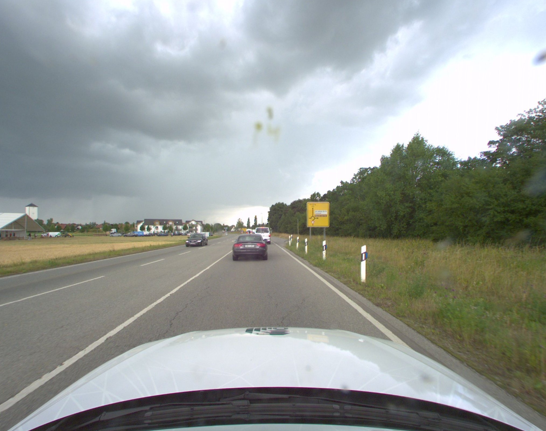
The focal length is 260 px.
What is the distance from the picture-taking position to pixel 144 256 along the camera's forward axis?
17625mm

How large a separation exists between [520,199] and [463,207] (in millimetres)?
2791

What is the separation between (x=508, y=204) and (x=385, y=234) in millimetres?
14975

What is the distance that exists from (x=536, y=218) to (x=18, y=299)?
1971cm

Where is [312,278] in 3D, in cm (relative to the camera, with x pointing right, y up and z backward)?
(118, -191, -797)

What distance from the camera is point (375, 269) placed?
26.8 ft

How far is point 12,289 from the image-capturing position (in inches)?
283

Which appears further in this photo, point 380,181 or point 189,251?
point 380,181

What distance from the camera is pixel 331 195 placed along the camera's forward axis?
231 ft

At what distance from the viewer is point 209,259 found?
1432cm

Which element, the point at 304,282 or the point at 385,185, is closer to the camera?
the point at 304,282

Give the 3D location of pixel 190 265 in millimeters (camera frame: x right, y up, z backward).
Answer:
(-3833, -2293, -11835)

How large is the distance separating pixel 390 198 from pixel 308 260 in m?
15.5

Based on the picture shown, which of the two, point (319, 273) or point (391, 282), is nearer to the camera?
point (391, 282)

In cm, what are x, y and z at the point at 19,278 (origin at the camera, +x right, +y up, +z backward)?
(-923, -227, -906)

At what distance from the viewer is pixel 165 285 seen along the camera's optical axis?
730cm

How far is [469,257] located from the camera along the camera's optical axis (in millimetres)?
9978

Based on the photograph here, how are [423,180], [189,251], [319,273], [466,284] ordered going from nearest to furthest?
[466,284]
[319,273]
[189,251]
[423,180]

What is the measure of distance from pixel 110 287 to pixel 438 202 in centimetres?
2193

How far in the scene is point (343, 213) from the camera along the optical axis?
39.3 metres

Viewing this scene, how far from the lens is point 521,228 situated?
13.9 metres

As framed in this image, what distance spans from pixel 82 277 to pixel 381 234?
27.9 metres

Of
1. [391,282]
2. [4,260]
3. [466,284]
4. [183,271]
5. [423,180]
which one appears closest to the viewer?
[391,282]
